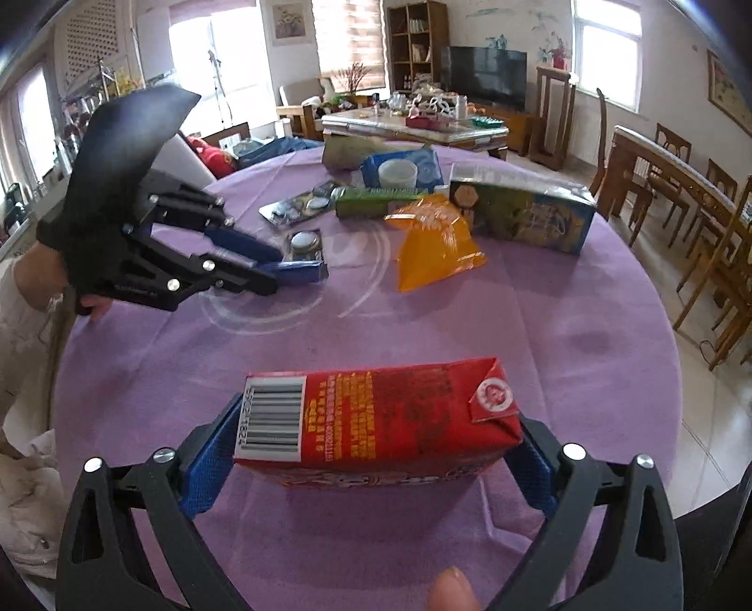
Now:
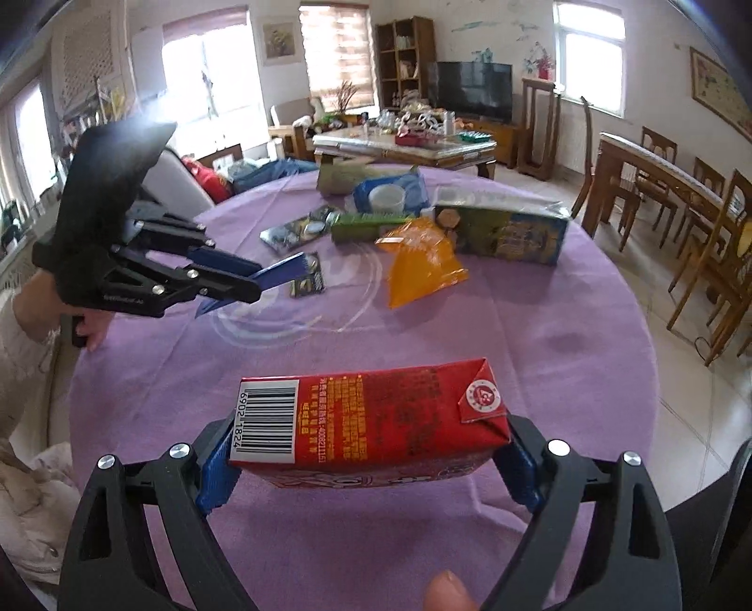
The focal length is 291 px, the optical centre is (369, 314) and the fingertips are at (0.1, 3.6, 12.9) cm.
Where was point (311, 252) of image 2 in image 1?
[313, 229]
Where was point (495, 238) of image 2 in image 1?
[515, 221]
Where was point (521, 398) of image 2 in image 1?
[543, 403]
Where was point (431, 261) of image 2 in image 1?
[446, 242]
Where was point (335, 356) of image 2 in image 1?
[337, 345]
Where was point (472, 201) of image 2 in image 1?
[491, 179]
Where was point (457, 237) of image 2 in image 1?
[474, 217]
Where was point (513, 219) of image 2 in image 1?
[537, 201]
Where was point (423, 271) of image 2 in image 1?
[437, 252]
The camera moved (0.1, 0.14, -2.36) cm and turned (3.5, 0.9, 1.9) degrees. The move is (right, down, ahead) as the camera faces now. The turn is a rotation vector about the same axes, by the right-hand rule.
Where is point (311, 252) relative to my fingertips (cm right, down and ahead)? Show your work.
Same point in image 1: (313, 229)
Lens distortion: small
Without the rotation = (313, 229) rotated by (-3.5, -0.9, -1.9) degrees = (307, 250)
Shift in x = 307 - 311 = -4 px, too small to triangulate
Depth by eye: about 28.3 cm
Right of the camera: about -5.9 cm
Down from the camera: about -6.2 cm
Offset = (right, down, depth) - fingertips = (-5.9, -6.2, 28.3) - (0.1, 3.6, 12.9) = (-6.0, -9.8, 15.4) cm
Would the fingertips close on that exact spot? no
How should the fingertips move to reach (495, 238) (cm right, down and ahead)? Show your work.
Same point in image 1: (515, 221)
Lens distortion: too large to triangulate
Depth by eye: about 23.0 cm
Right of the camera: about 10.9 cm
Down from the camera: about -6.6 cm
Offset = (right, down, depth) - fingertips = (10.9, -6.6, 23.0) - (0.1, 3.6, 12.9) = (10.8, -10.2, 10.1) cm
Would the fingertips close on that exact spot? no
